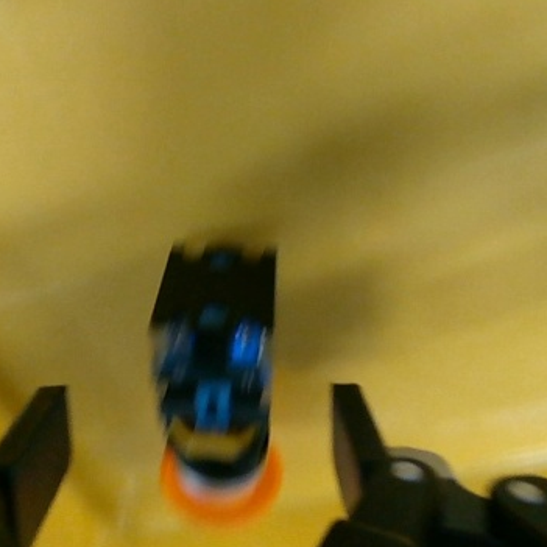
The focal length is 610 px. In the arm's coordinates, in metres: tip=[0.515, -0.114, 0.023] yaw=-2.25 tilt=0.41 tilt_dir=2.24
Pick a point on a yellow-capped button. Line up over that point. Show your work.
Yellow-capped button: pixel (215, 387)
Going straight down, the gripper lands at: (199, 407)
Offset right in the picture ≈ 0.006 m
Offset up in the picture ≈ 0.016 m
Picture right, in the arm's axes = (cos(yaw), sin(yaw)) = (cos(-2.25), sin(-2.25)) = (-0.628, -0.778)
Picture up, in the arm's axes = (-sin(yaw), cos(yaw)) = (0.778, -0.628)
Move = offset right * picture right + offset up * picture up = 0.006 * (-0.628, -0.778) + 0.016 * (0.778, -0.628) = (0.009, -0.015) m
Goal = tip + move = (0.515, -0.114) + (0.009, -0.015) = (0.524, -0.129) m
Length of the move = sqrt(0.009^2 + (-0.015)^2) = 0.017 m
Lined up before moving (within 0.02 m)? 0.017 < 0.02, so yes
